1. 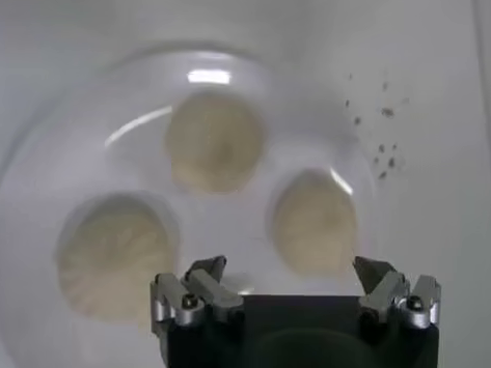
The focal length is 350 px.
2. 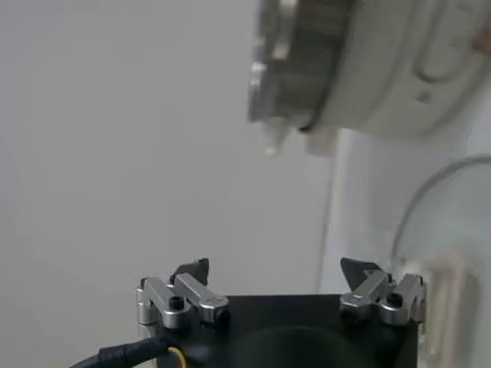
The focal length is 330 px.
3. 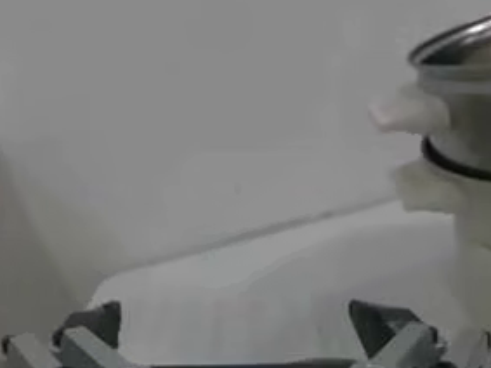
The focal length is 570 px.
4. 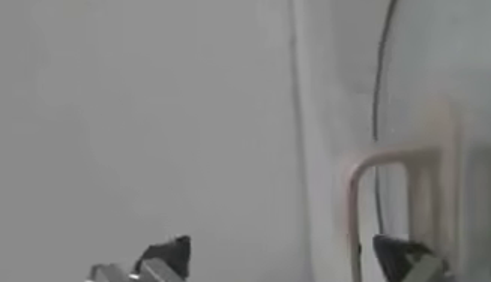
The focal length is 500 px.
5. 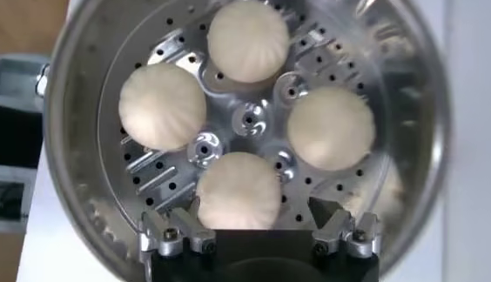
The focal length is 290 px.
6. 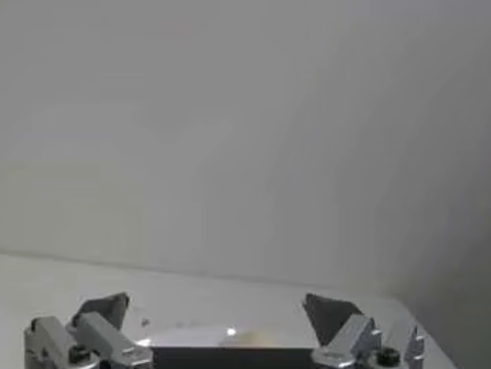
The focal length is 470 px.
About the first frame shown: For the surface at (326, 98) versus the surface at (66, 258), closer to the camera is the surface at (66, 258).
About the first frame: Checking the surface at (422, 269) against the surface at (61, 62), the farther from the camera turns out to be the surface at (422, 269).
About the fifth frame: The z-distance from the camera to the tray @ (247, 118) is 28 centimeters.
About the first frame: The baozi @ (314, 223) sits 33 centimeters from the camera.
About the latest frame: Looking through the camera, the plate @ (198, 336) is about 50 centimeters away.
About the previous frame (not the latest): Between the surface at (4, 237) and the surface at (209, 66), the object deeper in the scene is the surface at (4, 237).
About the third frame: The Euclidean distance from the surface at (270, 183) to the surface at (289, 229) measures 7 centimeters.
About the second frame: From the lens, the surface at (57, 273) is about 72 centimeters away.
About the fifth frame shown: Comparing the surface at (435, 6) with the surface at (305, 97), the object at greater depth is the surface at (435, 6).
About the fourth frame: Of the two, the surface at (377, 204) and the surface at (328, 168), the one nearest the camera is the surface at (377, 204).
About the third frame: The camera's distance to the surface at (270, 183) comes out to 78 centimeters.
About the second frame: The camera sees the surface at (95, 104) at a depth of 71 centimeters.
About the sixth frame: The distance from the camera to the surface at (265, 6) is 59 centimeters.
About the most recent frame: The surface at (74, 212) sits 65 centimeters from the camera.
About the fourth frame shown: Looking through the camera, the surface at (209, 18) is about 64 centimeters away.
